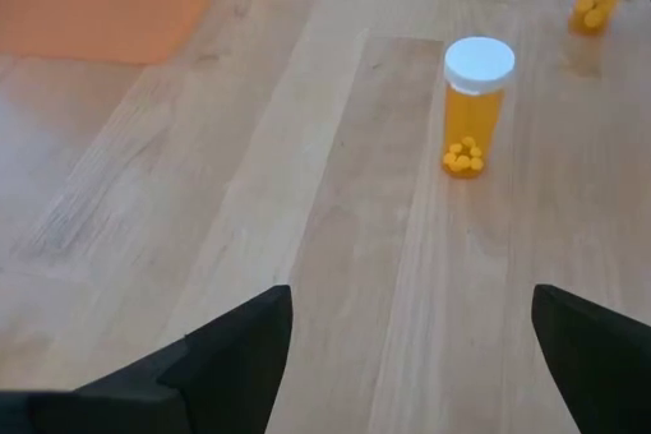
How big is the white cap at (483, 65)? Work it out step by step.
Real span ≈ 2.5 cm
Edge pixels: (446, 65), (513, 65)
Apparent span = 513 - 446 = 67 px
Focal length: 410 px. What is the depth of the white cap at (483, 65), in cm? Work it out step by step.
Depth = focal length · real span / apparent span = 410 · 2.5 / 67 = 15.3 cm
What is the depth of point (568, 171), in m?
0.202
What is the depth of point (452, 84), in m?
0.160
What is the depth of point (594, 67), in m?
0.238
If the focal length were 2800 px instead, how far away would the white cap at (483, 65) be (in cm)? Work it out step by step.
Depth = focal length · real span / apparent span = 2800 · 2.5 / 67 = 104.5 cm
